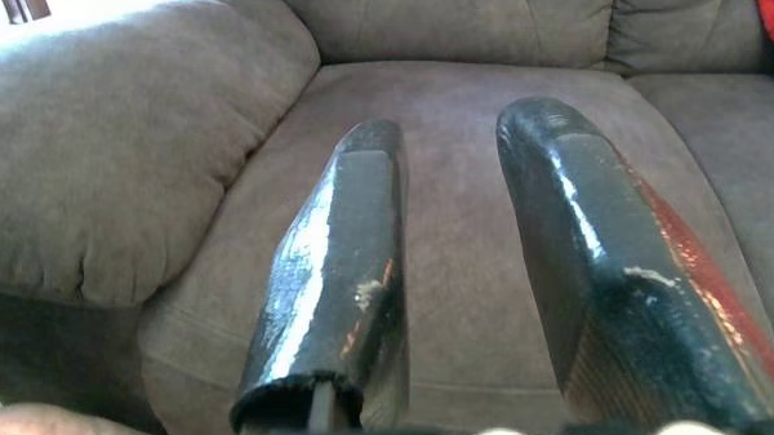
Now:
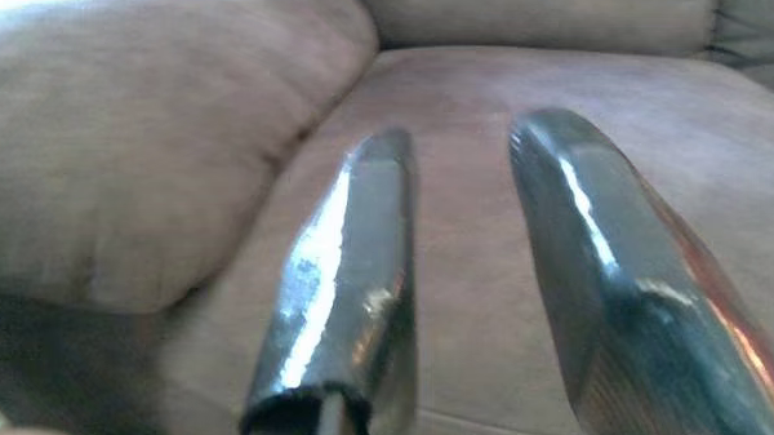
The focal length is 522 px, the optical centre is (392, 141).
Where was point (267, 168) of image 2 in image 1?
[219, 185]
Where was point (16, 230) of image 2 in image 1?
[23, 249]
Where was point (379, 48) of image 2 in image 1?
[320, 65]
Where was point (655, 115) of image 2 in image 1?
hidden
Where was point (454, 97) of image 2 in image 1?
[379, 115]
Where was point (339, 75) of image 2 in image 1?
[283, 95]
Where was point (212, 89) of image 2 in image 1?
[171, 124]
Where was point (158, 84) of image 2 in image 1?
[126, 124]
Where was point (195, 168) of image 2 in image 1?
[160, 191]
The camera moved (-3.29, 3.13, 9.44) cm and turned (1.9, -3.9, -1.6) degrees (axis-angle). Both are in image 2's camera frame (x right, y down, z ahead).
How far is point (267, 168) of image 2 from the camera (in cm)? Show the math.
Match in image 1: (219, 185)
Lens distortion: small
Corrected for the turn = (219, 185) rotated by (-1.9, 3.9, 1.6) degrees = (256, 197)
Shift in y = 197 - 168 = 29 px
Pixels from centre = 197 - 141 = 56 px
Depth = (focal length × move down - pixels from centre × move ahead) / shift = (522 × 3.13 - 56 × 9.44) / 29 = (1633.86 - 528.64) / 29 = 1105.22 / 29 = 38.1 cm
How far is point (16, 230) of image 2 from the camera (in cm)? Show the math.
Match in image 1: (23, 249)
Lens distortion: small
Corrected for the turn = (23, 249) rotated by (-1.9, 3.9, 1.6) degrees = (69, 252)
Shift in x = 69 - 16 = 53 px
Pixels from centre = 69 - 392 = -323 px
Depth = (focal length × move right - pixels from centre × move ahead) / shift = (522 × (-3.29) - (-323) × 9.44) / 53 = (-1717.38 - (-3049.12)) / 53 = 1331.74 / 53 = 25.1 cm
